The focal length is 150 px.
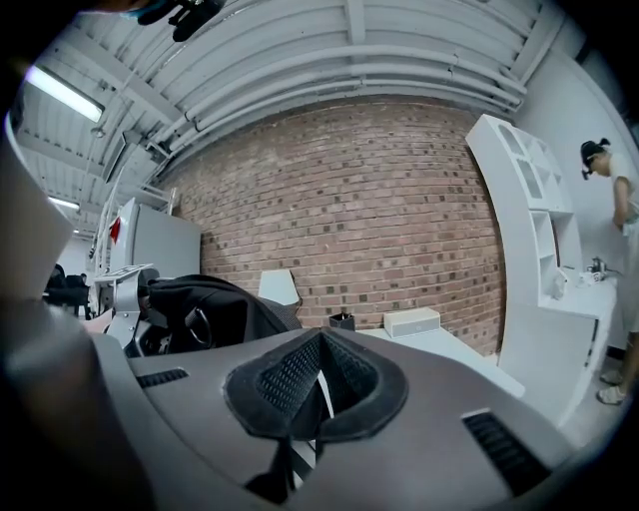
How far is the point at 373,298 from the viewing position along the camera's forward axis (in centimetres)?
78.2

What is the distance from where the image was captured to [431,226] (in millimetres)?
758

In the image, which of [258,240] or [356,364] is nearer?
[356,364]

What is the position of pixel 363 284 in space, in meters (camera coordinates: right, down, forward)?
(0.238, 0.181, 0.801)

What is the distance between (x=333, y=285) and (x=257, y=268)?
506 millimetres

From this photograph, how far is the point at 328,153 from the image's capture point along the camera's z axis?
3.046ft

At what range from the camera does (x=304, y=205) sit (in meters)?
0.92

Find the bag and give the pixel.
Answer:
[210,305]

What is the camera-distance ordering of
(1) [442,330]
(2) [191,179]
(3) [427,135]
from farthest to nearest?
(2) [191,179], (3) [427,135], (1) [442,330]

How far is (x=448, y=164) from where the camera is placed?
29.94 inches

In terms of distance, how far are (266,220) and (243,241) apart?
224 mm

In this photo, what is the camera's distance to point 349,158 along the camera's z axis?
896mm

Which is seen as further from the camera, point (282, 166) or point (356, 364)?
point (282, 166)

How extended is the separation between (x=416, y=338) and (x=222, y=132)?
92.61 inches

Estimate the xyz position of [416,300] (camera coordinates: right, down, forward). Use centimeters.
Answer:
(53.5, 27.2, 73.4)

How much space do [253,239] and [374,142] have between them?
3.531ft

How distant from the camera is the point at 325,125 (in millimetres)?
965

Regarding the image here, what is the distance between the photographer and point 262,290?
2.328 ft
